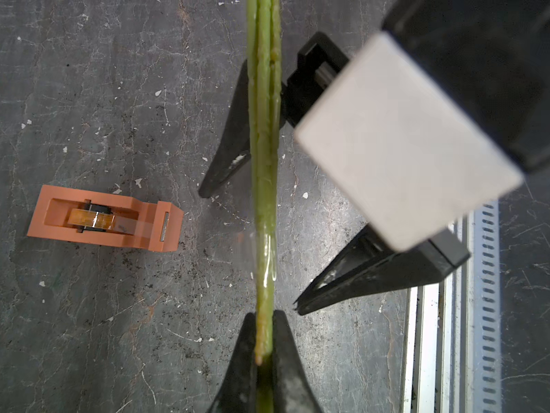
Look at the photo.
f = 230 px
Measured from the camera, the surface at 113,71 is 279 mm away.
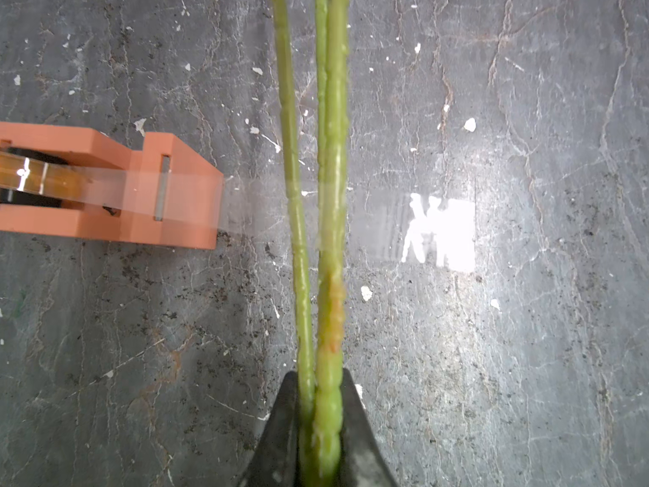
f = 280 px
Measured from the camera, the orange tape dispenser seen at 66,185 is 120 mm away.
